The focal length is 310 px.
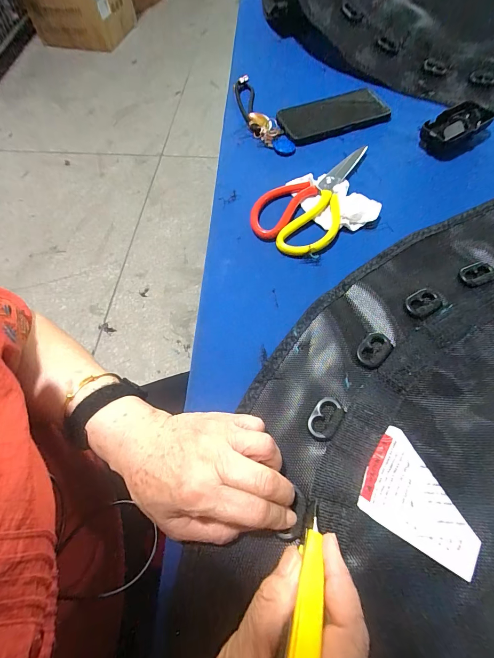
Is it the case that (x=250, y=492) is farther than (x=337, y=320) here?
No

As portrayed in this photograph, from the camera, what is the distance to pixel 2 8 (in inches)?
70.09

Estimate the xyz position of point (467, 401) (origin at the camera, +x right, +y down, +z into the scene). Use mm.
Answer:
(204, 67, 284)

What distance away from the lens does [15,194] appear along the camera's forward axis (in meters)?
1.515

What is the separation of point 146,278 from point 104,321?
240mm

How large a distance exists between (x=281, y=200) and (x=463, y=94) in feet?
1.321

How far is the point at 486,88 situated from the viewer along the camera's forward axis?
511 millimetres

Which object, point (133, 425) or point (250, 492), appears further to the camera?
point (133, 425)

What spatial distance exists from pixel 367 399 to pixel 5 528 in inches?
11.01

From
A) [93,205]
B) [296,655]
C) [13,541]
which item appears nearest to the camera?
[296,655]

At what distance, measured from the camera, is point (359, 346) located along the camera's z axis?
0.312 meters

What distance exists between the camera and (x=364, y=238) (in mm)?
381

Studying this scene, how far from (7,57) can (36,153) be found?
31.52 inches

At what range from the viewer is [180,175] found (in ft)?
5.212

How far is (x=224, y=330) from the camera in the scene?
13.44 inches

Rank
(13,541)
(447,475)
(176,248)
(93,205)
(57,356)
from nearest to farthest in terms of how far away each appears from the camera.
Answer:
(13,541) < (447,475) < (57,356) < (176,248) < (93,205)

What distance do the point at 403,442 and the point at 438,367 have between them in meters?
0.086

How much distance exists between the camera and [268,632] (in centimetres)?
17.1

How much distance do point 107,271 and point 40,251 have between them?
0.324 m

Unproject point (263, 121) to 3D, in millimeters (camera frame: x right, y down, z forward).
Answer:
(26, -321, 476)

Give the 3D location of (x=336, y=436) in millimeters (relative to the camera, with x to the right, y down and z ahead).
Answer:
(81, 97, 277)

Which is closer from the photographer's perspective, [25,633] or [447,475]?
[25,633]

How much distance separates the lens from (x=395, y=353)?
1.008 feet
